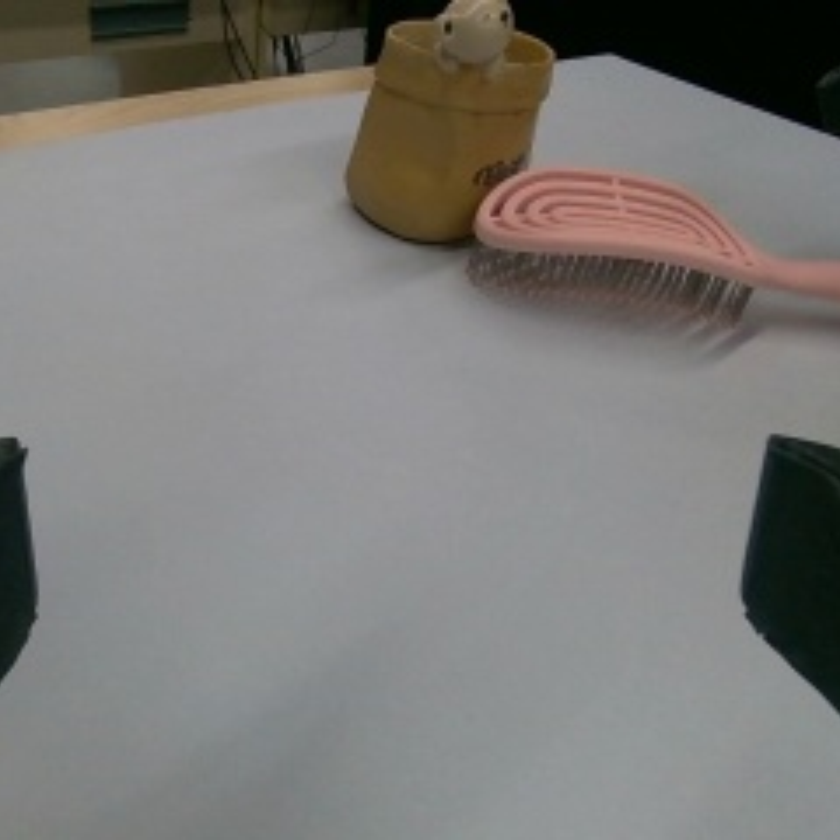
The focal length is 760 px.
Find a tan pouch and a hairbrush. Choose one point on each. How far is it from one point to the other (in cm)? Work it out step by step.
Tan pouch: at (446, 141), depth ≈ 31.3 cm
Hairbrush: at (603, 236), depth ≈ 29.7 cm
Gap in the image plane ≈ 7.3 cm
Depth gap = 31.3 - 29.7 = 1.6 cm
Total distance = sqrt(gap in the image plane^2 + depth gap^2) = sqrt(7.3^2 + 1.6^2) = 7.5 cm
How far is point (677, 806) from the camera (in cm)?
16.1
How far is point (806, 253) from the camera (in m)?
0.386
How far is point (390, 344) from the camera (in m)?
0.282
